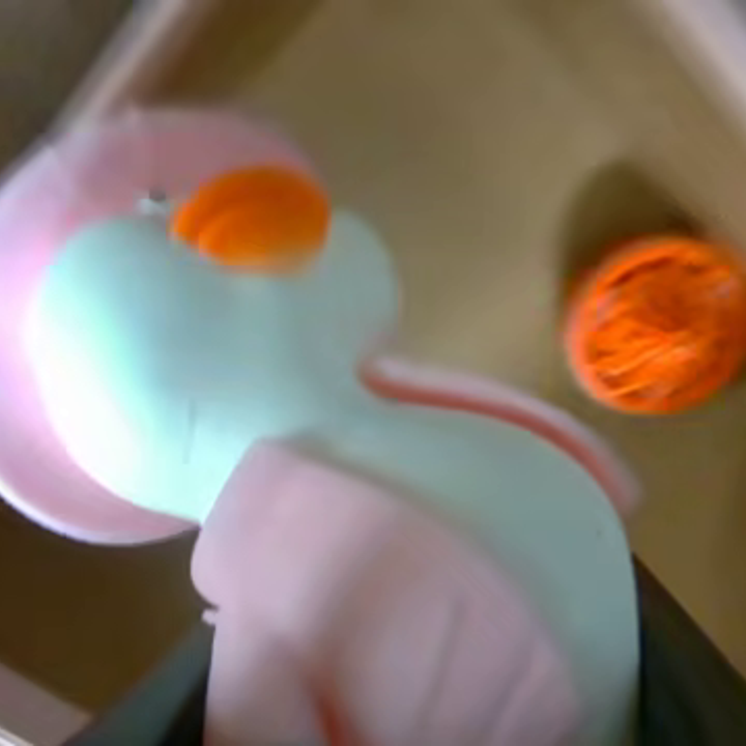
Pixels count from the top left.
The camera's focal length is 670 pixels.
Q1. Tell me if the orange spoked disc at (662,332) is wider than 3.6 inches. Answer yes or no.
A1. No.

